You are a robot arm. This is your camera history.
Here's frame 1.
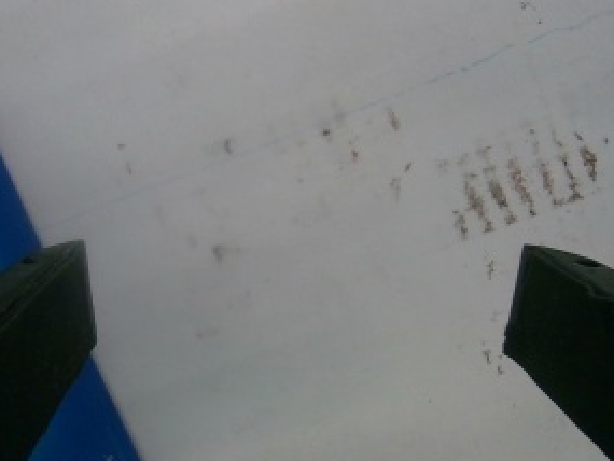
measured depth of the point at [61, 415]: 18.1 cm.
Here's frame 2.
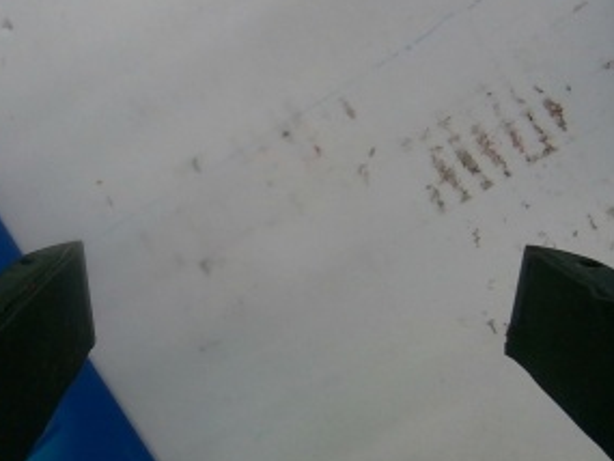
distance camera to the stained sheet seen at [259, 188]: 22.9 cm.
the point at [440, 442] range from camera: 24.5 cm.
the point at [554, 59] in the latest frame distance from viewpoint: 22.9 cm.
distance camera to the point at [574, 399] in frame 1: 8.2 cm.
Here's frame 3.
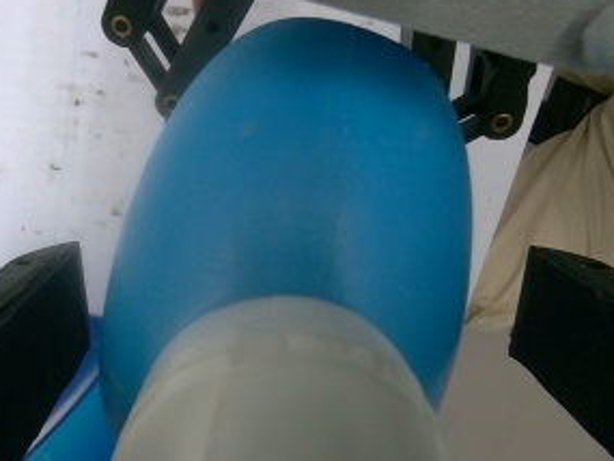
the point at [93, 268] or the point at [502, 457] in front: The point at [93, 268].
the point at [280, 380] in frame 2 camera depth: 23.9 cm.
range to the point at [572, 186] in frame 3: 54.3 cm.
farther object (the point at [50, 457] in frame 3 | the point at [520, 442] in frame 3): The point at [520, 442] in frame 3.
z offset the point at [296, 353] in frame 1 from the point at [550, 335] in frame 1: 14.9 cm.
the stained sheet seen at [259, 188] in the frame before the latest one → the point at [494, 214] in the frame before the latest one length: 11.3 cm.
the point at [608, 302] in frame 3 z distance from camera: 7.2 cm.
